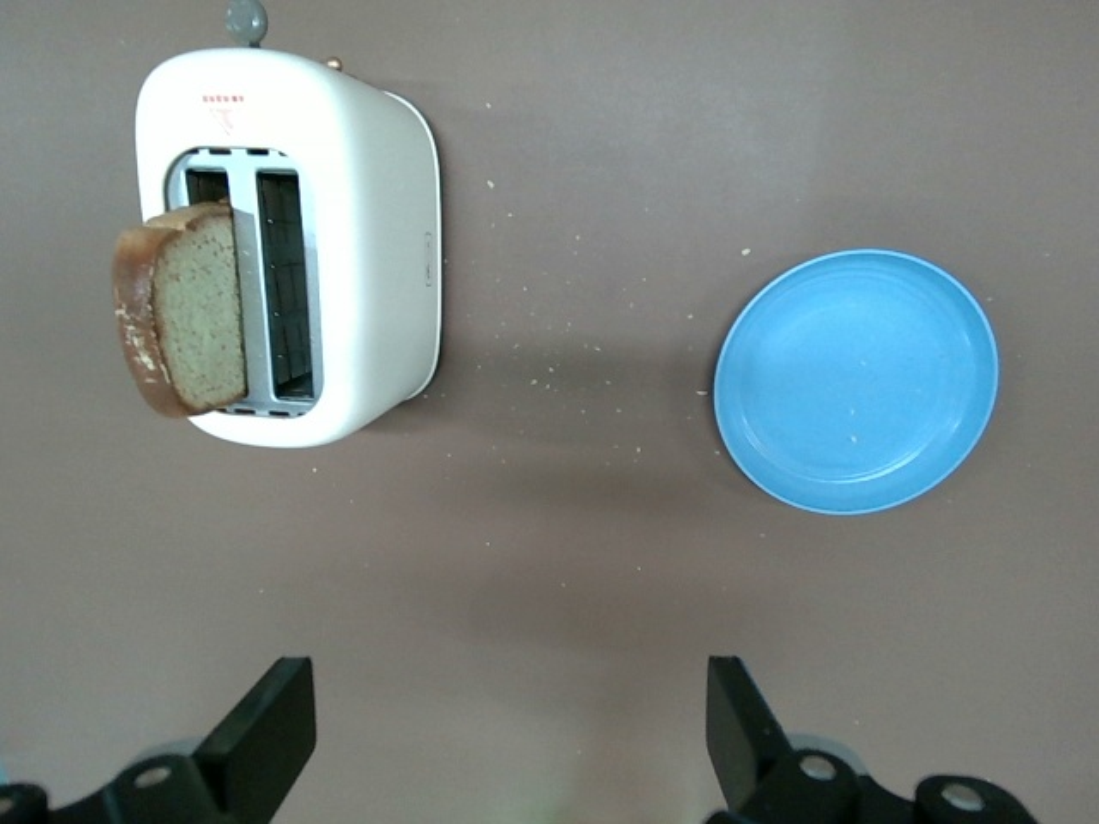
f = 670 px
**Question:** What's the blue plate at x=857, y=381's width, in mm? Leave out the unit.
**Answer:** 198

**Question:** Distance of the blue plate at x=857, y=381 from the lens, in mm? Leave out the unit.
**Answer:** 497

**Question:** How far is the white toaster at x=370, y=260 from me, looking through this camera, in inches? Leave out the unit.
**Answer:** 14.9

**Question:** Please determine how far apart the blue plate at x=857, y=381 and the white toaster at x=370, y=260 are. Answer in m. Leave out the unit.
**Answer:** 0.358

